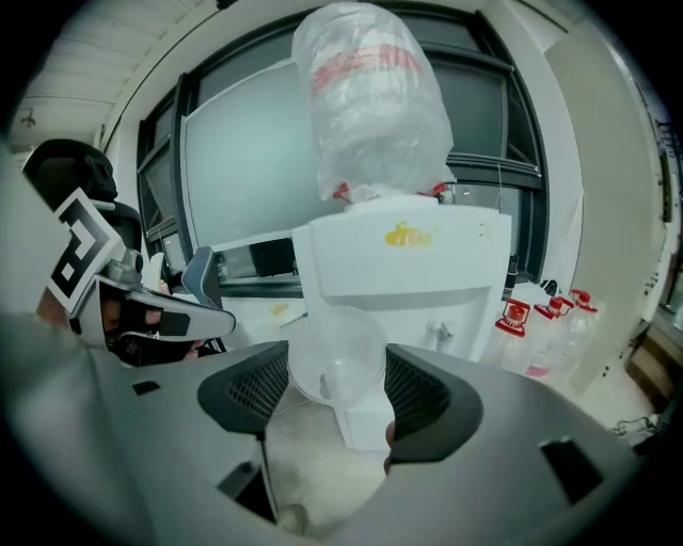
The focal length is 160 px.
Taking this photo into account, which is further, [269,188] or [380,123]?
[269,188]

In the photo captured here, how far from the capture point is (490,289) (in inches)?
6.77

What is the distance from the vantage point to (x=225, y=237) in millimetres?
1020

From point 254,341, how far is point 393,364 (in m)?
0.96

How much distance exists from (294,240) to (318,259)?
0.04 metres

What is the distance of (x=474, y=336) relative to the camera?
20.2cm

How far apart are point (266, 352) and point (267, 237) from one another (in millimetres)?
1030

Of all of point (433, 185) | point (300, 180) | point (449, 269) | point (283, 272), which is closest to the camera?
point (449, 269)

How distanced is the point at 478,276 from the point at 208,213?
1483mm

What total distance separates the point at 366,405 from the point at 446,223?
1.366 feet

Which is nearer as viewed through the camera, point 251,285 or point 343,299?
point 343,299

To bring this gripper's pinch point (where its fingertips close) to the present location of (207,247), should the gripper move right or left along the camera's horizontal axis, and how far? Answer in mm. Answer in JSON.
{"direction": "left", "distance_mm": 677}

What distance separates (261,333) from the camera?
0.77m

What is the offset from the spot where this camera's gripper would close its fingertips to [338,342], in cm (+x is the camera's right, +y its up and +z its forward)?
(0.6, 0.1, 0.2)

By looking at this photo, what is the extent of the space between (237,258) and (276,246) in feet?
1.28

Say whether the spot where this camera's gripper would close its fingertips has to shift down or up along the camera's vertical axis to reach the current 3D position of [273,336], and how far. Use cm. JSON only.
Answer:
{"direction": "down", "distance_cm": 29.1}

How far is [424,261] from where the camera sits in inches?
6.84

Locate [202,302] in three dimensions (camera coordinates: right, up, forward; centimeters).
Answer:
(-64.9, -15.6, 60.9)

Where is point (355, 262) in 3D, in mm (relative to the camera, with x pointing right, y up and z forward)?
(18, 8, 190)

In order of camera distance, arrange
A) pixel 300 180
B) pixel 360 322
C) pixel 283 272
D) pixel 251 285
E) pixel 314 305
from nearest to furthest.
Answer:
pixel 360 322
pixel 314 305
pixel 300 180
pixel 251 285
pixel 283 272

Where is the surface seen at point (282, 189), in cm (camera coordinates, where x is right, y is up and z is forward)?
(-34.4, 47.1, 86.0)

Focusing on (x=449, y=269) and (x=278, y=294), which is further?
(x=278, y=294)

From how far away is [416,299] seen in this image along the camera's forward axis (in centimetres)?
22.5

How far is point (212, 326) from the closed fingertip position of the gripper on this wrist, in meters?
0.12

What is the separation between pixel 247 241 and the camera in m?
1.00

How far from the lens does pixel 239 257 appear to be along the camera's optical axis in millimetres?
1312

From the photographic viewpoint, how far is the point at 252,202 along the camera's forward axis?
0.91 metres
